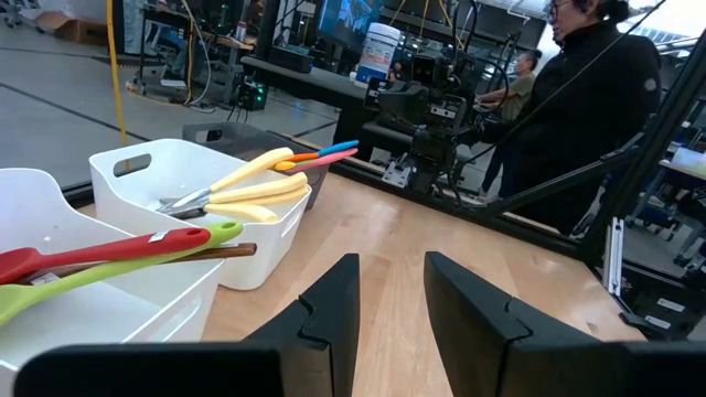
Please compare the spot at column 502, row 233 and the spot at column 372, row 242 and say which is nearer to the camera. -> The spot at column 372, row 242
400 centimetres: is the spot at column 21, row 119 farther than that from the camera? Reply YES or NO. -> NO
How far does the camera sit from the spot at column 276, row 324? A rough figure will do. -> 6 centimetres
